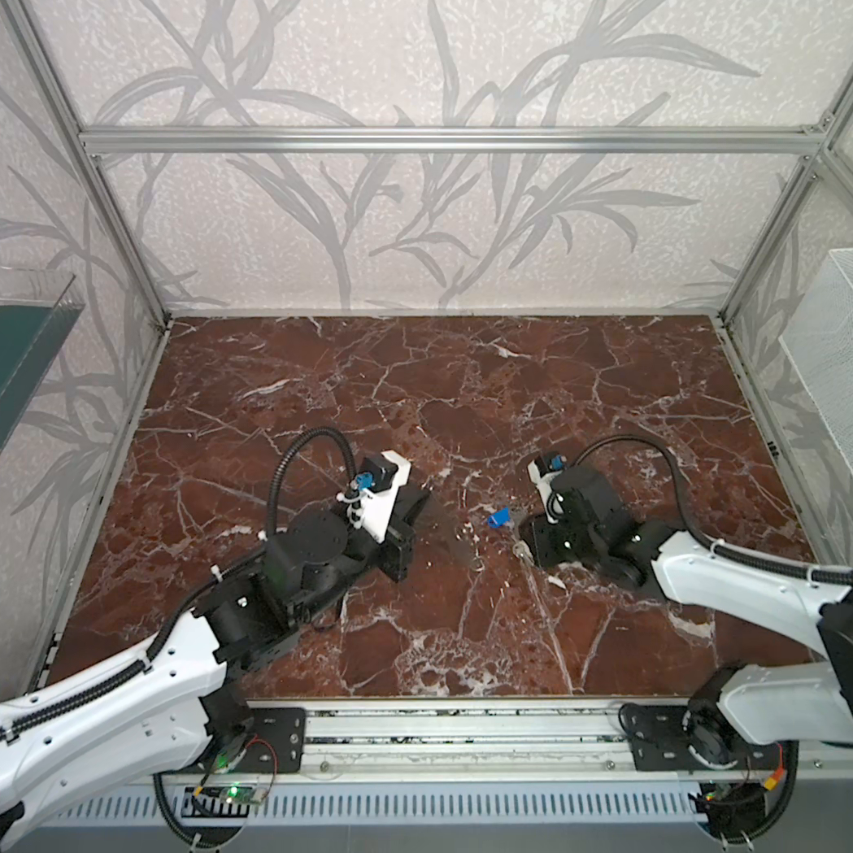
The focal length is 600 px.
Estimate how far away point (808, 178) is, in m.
1.00
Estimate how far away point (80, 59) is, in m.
0.88
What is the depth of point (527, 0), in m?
0.83
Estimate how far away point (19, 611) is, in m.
0.85
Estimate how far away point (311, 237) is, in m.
1.14
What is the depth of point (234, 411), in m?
1.09
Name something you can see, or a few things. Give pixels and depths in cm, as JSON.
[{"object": "small circuit board", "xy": [231, 794], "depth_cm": 72.0}, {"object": "green felt pad", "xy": [0, 369], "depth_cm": 65.8}, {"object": "aluminium base rail", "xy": [560, 738], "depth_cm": 77.0}]
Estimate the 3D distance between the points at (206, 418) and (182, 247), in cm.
33.8
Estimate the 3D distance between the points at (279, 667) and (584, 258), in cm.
89.5
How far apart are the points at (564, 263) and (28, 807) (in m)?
1.09
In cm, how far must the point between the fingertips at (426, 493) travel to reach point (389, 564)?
10.7
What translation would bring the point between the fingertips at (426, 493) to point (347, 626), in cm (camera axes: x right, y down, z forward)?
-11.0, 21.2, 11.2
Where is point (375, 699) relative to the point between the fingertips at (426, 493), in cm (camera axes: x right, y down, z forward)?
-6.7, 28.6, 5.9
